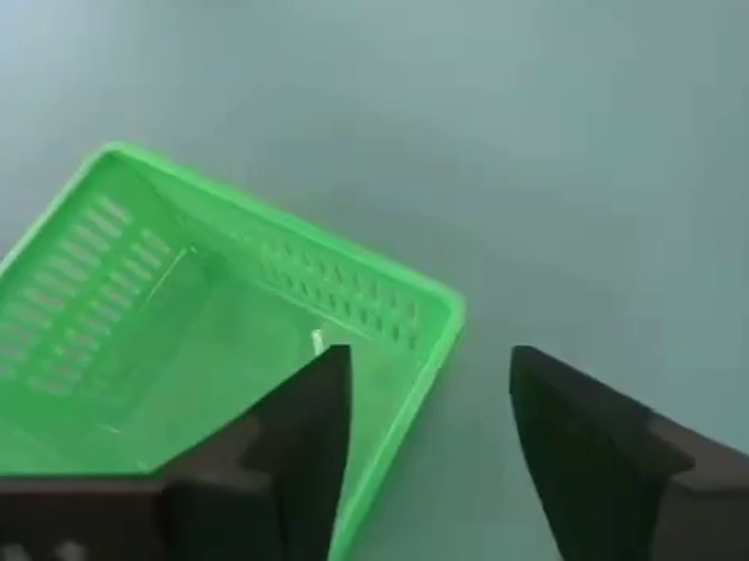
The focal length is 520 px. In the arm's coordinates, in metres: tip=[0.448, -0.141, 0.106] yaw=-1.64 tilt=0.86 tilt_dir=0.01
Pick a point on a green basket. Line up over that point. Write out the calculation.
Green basket: at (172, 293)
Spot straight below the gripper: (440, 450)
Gap right in the picture ≈ -0.110 m
Gap up in the picture ≈ 0.064 m
Picture right, in the arm's axes = (cos(yaw), sin(yaw)) = (cos(-1.64), sin(-1.64)) = (-0.069, -0.998)
Picture up, in the arm's axes = (-sin(yaw), cos(yaw)) = (0.998, -0.069)
Move = gap right × picture right + gap up × picture up = -0.110 × (-0.069, -0.998) + 0.064 × (0.998, -0.069) = (0.071, 0.105) m
Goal = tip + move = (0.448, -0.141) + (0.071, 0.105) = (0.519, -0.036) m
Length of the move = √(0.071² + 0.105²) = 0.127 m
Lined up before the move (within 0.02 m)? 0.127 ≥ 0.02, so no
